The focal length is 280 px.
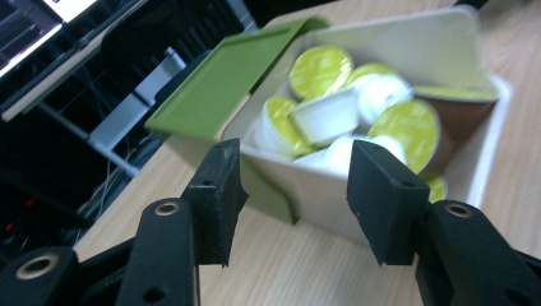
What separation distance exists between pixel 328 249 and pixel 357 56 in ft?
0.54

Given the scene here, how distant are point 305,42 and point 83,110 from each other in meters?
1.84

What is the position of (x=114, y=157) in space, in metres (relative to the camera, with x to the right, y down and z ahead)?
(-0.966, 0.026, 1.703)

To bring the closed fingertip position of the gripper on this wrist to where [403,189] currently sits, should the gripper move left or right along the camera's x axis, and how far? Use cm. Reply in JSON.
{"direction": "right", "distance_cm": 2.4}

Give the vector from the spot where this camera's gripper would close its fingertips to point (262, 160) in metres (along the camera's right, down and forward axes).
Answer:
(-0.015, -0.003, 0.059)

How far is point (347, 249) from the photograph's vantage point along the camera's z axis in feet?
0.74

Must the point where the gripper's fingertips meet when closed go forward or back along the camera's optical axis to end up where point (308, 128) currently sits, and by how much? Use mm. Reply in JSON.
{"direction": "forward", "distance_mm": 78}

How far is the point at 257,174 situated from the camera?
0.641ft

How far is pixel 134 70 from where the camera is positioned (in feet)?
5.79

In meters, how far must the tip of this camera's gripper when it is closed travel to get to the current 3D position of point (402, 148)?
0.08

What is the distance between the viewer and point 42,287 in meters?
0.05

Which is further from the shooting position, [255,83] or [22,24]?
[22,24]

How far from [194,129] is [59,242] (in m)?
1.86

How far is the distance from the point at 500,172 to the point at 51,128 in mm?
2080

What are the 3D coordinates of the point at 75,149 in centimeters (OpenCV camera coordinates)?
(-125.9, -2.3, 177.8)

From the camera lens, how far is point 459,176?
17.2 centimetres

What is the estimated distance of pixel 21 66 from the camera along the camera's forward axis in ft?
4.32

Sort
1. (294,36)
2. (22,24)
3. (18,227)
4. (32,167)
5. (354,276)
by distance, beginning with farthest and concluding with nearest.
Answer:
(32,167) > (18,227) > (22,24) > (294,36) > (354,276)

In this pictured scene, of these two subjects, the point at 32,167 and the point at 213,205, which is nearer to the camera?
the point at 213,205

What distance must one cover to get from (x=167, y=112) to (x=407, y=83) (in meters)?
0.22

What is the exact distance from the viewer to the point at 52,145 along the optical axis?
5.515 ft

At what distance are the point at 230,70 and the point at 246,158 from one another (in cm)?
11.3

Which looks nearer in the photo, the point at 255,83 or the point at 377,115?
the point at 377,115

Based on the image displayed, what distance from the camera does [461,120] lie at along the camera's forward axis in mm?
178

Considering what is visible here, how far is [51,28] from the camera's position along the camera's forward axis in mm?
1372

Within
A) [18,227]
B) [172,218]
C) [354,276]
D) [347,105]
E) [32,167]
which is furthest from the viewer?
[32,167]

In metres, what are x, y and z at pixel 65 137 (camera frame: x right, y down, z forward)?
(-1.281, -0.102, 1.718)
